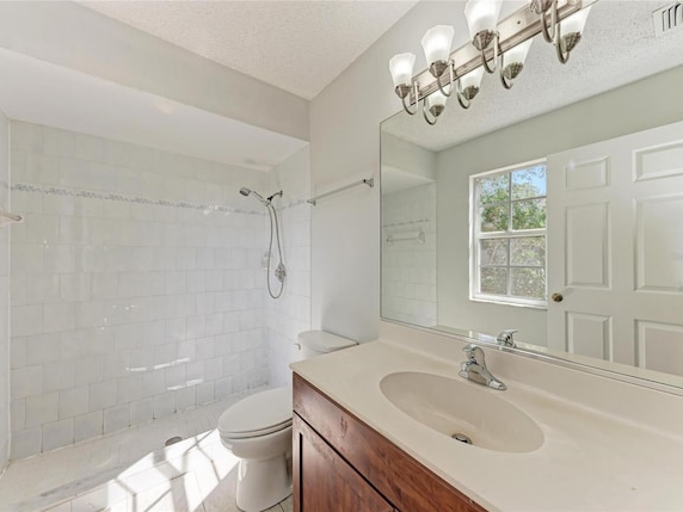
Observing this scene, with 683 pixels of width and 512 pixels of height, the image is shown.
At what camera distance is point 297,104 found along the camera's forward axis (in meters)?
2.01

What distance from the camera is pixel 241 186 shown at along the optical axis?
2514 millimetres

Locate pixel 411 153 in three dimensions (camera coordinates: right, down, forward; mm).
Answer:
(327, -489, 1354)

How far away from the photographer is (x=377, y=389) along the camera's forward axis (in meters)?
0.90

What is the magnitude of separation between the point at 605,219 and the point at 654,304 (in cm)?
24

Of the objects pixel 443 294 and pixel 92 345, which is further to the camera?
pixel 92 345

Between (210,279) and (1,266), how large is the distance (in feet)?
3.80

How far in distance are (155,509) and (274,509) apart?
0.58 m

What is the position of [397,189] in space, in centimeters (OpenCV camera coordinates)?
(27, -33, 141)

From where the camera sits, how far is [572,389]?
0.82 m

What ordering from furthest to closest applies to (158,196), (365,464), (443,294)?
(158,196) → (443,294) → (365,464)

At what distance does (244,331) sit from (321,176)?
1535 mm

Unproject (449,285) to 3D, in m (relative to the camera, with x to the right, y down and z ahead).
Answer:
(0.45, 0.12, 1.19)

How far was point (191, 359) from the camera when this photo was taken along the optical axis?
7.29 feet

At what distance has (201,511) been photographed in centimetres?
134

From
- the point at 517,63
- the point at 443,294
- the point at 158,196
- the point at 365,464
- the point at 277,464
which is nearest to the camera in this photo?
the point at 365,464

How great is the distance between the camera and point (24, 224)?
1.65m

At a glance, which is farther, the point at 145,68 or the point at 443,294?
the point at 145,68

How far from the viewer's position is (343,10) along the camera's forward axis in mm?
1351

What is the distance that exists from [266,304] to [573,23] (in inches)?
98.4

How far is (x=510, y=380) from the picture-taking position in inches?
37.1

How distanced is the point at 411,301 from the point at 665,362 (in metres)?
0.77

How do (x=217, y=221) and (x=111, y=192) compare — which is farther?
(x=217, y=221)
